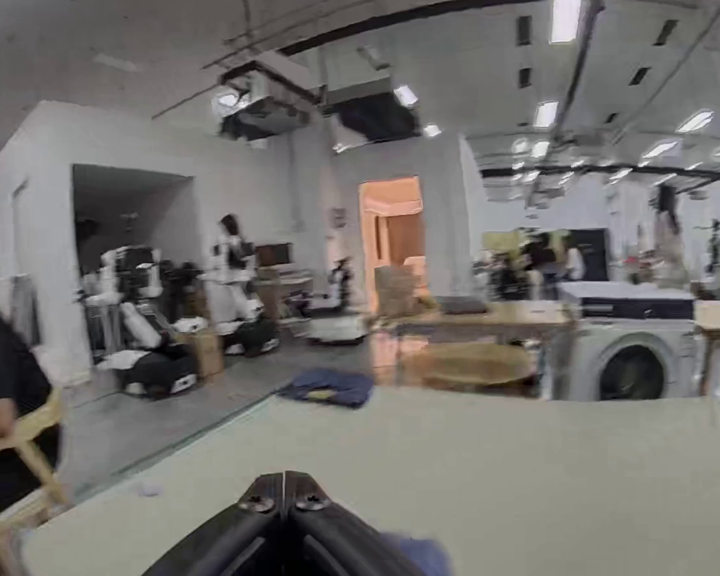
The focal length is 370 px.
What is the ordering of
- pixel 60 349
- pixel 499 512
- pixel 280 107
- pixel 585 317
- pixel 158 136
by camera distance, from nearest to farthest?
pixel 499 512
pixel 585 317
pixel 60 349
pixel 158 136
pixel 280 107

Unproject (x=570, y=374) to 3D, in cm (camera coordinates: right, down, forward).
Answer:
(92.9, 34.7, 143.3)

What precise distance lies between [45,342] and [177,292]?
1769 mm

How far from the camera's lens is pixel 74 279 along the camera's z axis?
307.5 centimetres

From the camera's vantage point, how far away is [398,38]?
6174 mm

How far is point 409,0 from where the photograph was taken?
471.7cm

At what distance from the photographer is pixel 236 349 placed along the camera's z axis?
369.0 cm

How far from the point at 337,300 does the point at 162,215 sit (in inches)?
121.51

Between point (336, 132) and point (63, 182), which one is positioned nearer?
point (63, 182)

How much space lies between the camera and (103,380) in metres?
2.909

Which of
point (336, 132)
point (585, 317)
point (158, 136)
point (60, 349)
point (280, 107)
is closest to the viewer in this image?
point (585, 317)

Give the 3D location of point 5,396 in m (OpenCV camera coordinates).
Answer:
(-0.798, 0.245, 0.542)

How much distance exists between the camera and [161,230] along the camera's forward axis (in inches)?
195.65

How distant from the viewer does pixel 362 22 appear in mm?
3530

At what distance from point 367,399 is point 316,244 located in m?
5.490

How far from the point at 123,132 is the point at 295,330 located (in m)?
3.407

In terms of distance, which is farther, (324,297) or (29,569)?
(324,297)

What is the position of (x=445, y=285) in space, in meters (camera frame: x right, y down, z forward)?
(1.515, -0.061, 6.445)

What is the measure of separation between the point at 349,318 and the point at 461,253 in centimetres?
302.7

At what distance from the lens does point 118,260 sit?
247.5 cm

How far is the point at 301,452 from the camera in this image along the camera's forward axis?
2.583ft

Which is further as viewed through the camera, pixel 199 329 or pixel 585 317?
pixel 199 329

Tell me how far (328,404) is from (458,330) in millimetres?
831
